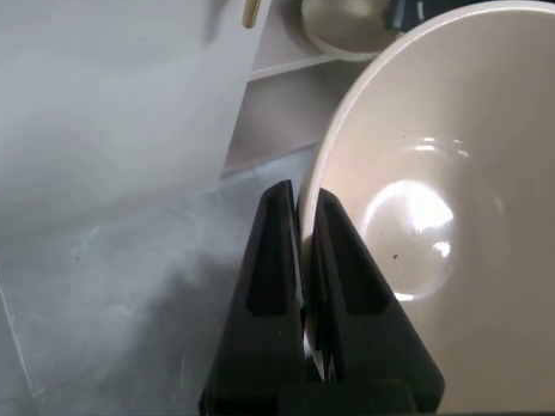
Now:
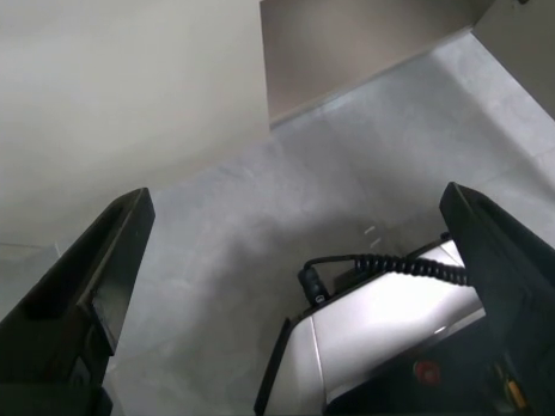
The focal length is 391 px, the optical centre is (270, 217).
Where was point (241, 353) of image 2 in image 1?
[173, 376]
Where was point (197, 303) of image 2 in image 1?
[136, 328]
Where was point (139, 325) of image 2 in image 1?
[74, 349]
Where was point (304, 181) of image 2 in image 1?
[238, 226]
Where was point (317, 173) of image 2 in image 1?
[249, 221]
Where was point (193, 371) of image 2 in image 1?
[125, 395]
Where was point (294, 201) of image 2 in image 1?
[229, 242]
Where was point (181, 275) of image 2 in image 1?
[122, 302]
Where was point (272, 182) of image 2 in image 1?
[211, 225]
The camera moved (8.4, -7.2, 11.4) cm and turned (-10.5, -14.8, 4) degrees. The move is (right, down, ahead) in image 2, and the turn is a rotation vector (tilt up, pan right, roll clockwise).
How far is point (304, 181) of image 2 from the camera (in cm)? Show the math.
Same point in image 1: (238, 226)
Lens distortion: small
Without the rotation = (238, 226) rotated by (10.5, 14.8, -4) degrees = (338, 152)
Disparity in x = 338 − 304 = 34 px
Pixels from centre = 338 − 270 = 68 px
Depth = (focal length × move right − pixels from centre × move ahead) / disparity = (391 × 8.4 − 68 × 11.4) / 34 = (3284.4 − 775.2) / 34 = 2509.2 / 34 = 73.8 cm
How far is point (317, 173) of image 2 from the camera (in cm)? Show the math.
Same point in image 1: (249, 221)
Lens distortion: small
Without the rotation = (249, 221) rotated by (10.5, 14.8, -4) degrees = (350, 146)
Disparity in x = 350 − 317 = 33 px
Pixels from centre = 350 − 270 = 80 px
Depth = (focal length × move right − pixels from centre × move ahead) / disparity = (391 × 8.4 − 80 × 11.4) / 33 = (3284.4 − 912) / 33 = 2372.4 / 33 = 71.9 cm
